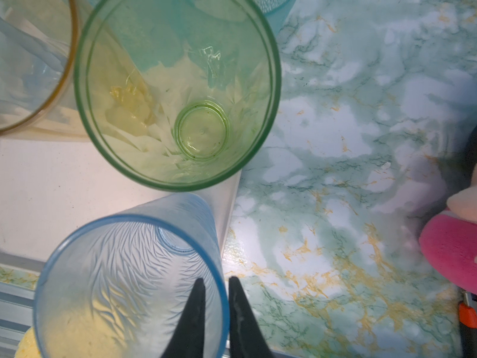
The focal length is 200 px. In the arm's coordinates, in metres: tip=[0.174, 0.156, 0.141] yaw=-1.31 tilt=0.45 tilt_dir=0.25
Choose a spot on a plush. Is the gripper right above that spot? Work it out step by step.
Plush: pixel (453, 236)
Going straight down, the gripper lands at: (212, 220)
Error right in the picture: about 0.222 m
Error up in the picture: about -0.007 m
Picture right, in the arm's axes = (cos(yaw), sin(yaw)) = (cos(-1.31), sin(-1.31)) = (0.258, -0.966)
Picture up, in the arm's axes = (-sin(yaw), cos(yaw)) = (0.966, 0.258)
Move = error right * picture right + error up * picture up = 0.222 * (0.258, -0.966) + (-0.007) * (0.966, 0.258) = (0.051, -0.216) m
New position = tip + move = (0.174, 0.156) + (0.051, -0.216) = (0.225, -0.060) m
Length of the move = sqrt(0.051^2 + (-0.216)^2) = 0.222 m
Lined up (within 0.02 m)? 0.222 >= 0.02, so no
